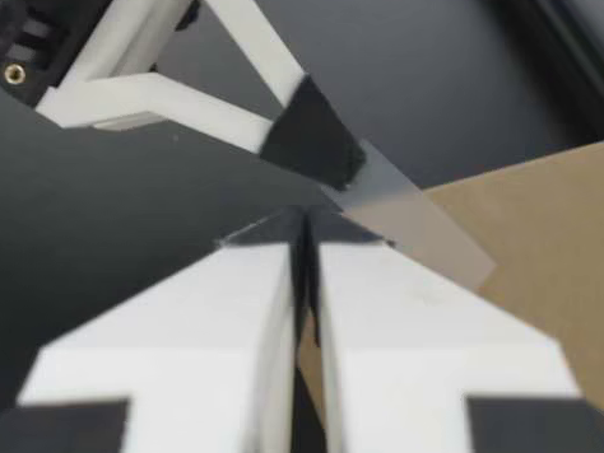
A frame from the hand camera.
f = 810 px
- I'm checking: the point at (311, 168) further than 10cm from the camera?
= Yes.
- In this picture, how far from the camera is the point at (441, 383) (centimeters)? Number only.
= 6.3
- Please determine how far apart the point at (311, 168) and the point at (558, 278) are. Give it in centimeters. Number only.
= 8.2
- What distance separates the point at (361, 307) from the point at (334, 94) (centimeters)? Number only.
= 34.2
